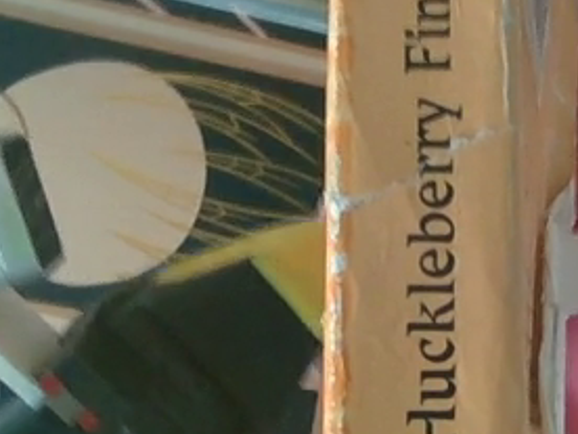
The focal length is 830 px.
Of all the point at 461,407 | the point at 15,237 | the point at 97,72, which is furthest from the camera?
the point at 97,72

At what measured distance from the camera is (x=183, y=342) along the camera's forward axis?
0.252m

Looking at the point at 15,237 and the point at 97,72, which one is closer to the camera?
the point at 15,237

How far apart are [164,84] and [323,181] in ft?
0.679

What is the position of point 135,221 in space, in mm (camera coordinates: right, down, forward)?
(-163, 6, 925)

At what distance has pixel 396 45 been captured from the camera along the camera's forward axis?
81mm

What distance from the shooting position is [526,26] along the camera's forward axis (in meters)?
0.087

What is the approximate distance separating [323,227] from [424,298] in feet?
0.625

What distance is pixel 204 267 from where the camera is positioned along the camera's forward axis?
26.5 cm

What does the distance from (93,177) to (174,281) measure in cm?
70.2

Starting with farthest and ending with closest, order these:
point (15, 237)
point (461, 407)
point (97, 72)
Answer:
point (97, 72) → point (15, 237) → point (461, 407)

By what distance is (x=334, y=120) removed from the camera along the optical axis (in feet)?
0.268

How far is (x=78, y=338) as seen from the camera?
0.243 m

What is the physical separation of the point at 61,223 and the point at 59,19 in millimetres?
232

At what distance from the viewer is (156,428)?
240 millimetres

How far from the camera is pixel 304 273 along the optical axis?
255 millimetres

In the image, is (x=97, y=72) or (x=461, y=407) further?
(x=97, y=72)

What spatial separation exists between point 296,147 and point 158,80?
0.558 feet

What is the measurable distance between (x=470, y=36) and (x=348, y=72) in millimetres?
12

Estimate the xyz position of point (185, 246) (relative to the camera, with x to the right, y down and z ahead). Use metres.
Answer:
(-0.110, 0.033, 0.921)

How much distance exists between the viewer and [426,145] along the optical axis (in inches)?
3.10

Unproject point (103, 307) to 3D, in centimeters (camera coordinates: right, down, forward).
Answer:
(-5.6, 2.8, 26.4)
